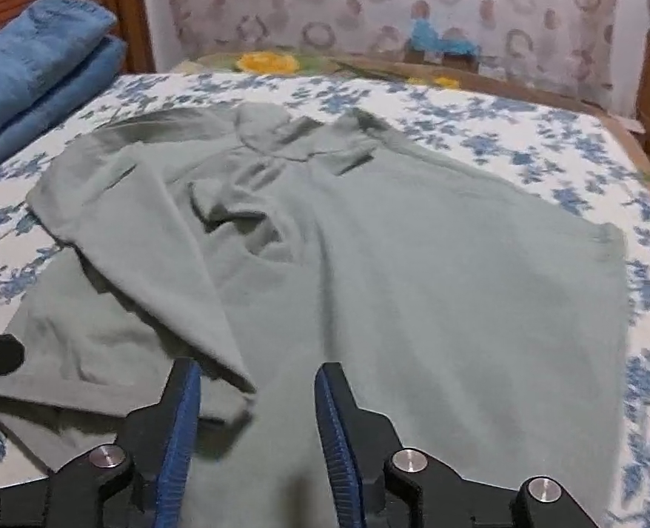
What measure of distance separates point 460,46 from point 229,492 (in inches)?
79.19

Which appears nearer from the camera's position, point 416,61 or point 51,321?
point 51,321

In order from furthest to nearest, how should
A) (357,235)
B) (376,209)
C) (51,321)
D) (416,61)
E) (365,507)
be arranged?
(416,61), (376,209), (357,235), (51,321), (365,507)

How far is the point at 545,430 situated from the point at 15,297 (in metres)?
0.262

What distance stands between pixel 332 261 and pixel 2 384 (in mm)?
158

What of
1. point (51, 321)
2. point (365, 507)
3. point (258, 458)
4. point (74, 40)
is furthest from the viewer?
point (74, 40)

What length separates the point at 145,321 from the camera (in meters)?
0.183

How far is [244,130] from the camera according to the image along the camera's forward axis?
31.9 cm

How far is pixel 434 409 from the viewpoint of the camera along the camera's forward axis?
165mm

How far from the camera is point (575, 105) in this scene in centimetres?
123.4

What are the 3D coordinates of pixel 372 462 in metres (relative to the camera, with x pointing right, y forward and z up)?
(0.010, 0.082, -0.038)

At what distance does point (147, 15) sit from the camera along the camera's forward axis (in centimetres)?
198.0

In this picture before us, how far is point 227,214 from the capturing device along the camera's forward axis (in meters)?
0.237

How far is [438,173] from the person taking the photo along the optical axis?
0.291m

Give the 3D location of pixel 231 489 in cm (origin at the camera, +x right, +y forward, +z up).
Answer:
(-2.9, 13.6, -7.5)

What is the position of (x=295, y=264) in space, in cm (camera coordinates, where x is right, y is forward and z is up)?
(-1.4, 21.7, 0.0)

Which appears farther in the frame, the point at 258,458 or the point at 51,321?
the point at 51,321

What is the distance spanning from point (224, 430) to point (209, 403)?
1.2 cm

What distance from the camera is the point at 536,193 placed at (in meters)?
0.280

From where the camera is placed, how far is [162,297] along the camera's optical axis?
0.611 feet

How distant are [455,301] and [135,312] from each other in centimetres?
14.6

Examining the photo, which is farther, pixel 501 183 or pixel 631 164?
pixel 631 164

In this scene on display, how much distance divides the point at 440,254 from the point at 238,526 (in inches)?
6.40
